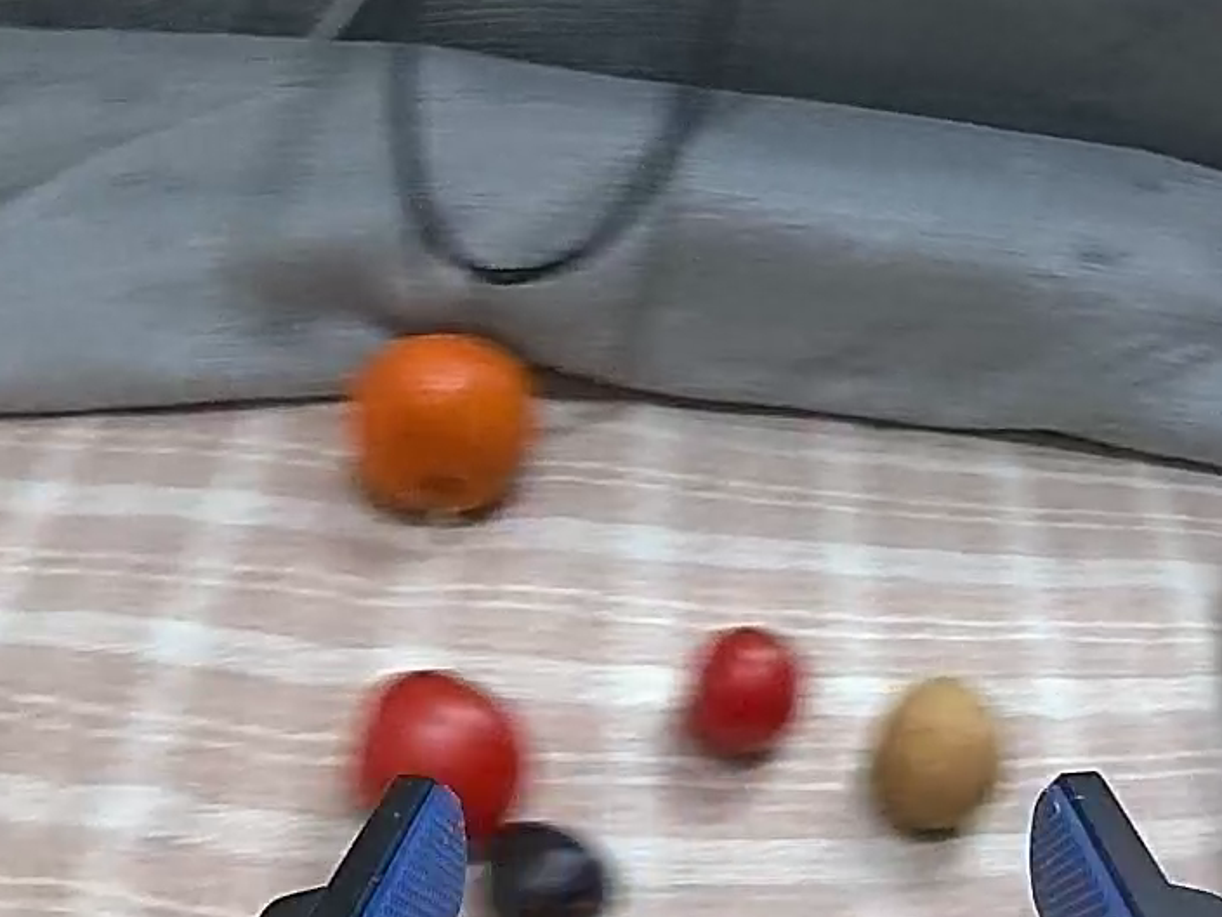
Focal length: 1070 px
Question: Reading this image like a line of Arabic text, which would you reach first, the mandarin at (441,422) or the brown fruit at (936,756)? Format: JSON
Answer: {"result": "the brown fruit"}

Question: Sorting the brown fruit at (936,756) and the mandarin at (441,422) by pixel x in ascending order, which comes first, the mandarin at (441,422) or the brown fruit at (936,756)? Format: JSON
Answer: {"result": "the mandarin"}

